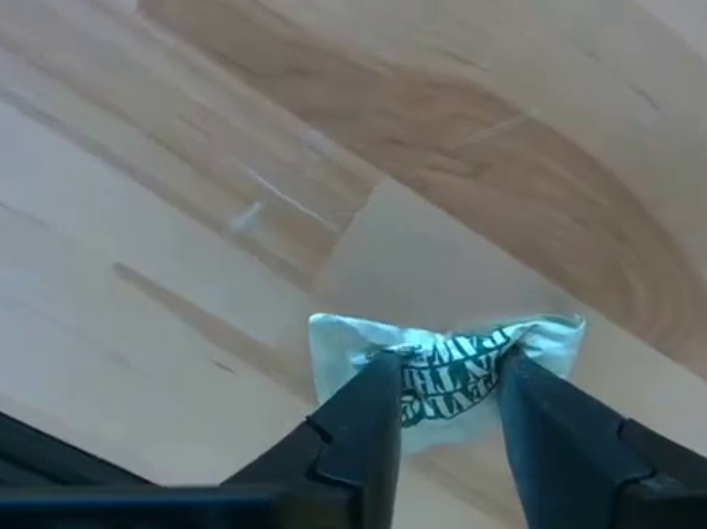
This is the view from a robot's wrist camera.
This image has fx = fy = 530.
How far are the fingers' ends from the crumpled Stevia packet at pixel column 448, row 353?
8 millimeters
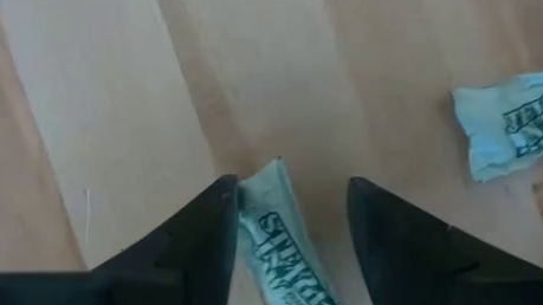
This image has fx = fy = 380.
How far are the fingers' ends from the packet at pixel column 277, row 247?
16 millimeters
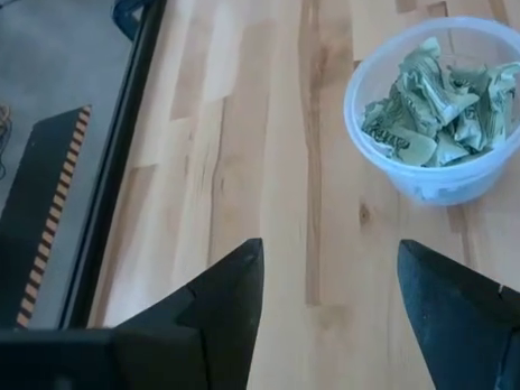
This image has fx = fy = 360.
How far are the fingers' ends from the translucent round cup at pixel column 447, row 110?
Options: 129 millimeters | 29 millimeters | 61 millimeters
129 millimeters
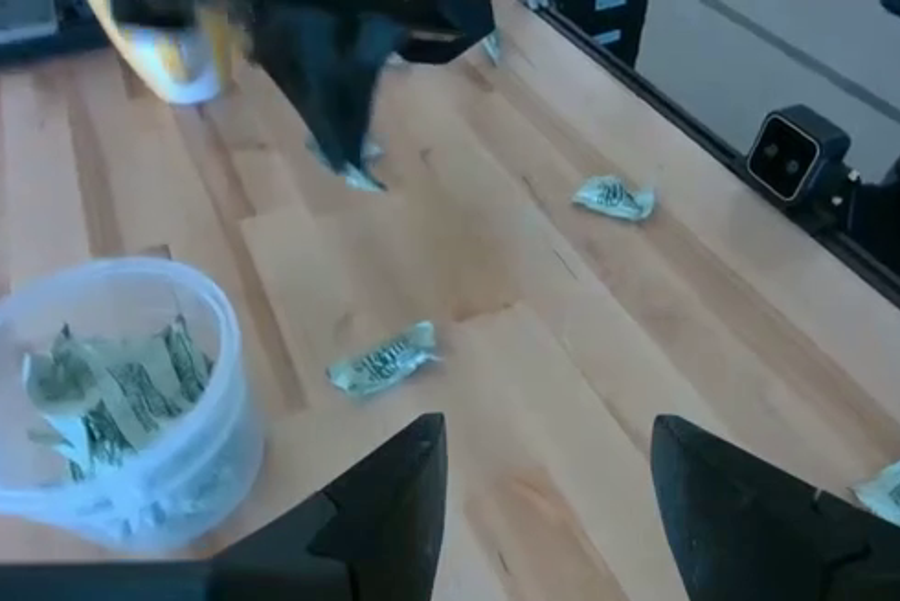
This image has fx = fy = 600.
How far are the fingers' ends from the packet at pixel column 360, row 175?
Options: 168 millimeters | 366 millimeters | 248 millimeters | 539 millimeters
248 millimeters
